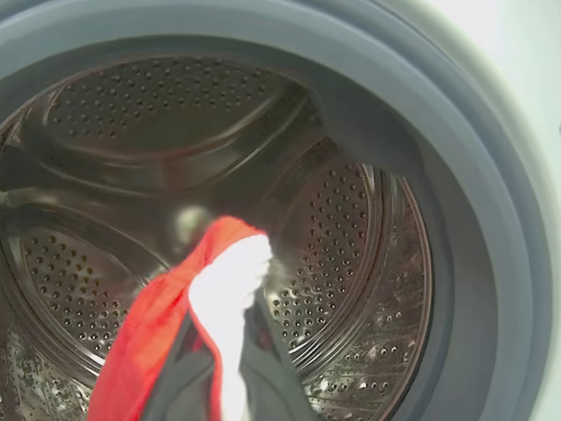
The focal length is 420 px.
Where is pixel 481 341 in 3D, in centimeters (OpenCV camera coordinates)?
(9.4, 6.2, 20.8)

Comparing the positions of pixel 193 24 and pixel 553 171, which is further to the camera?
pixel 553 171

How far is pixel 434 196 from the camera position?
200mm

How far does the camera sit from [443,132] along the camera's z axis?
17.5 cm

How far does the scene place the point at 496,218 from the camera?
0.182m

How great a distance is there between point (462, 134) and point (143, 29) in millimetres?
126

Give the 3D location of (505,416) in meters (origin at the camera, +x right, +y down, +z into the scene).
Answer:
(0.104, 0.095, 0.203)

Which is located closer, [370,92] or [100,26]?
[100,26]

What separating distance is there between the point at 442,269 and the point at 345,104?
97 millimetres

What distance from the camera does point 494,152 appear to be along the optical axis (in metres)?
0.180

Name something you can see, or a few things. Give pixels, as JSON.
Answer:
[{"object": "clothes", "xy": [141, 377]}, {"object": "grey rubber ring", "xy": [450, 145]}, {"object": "steel drum", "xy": [106, 188]}]

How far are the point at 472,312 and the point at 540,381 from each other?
0.137ft

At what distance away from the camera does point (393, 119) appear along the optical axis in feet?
0.604

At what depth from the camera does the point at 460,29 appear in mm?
167

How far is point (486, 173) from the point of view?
0.583 ft

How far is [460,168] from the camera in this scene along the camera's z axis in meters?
0.178

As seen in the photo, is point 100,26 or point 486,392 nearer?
point 100,26

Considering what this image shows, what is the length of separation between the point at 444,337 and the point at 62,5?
22.8cm
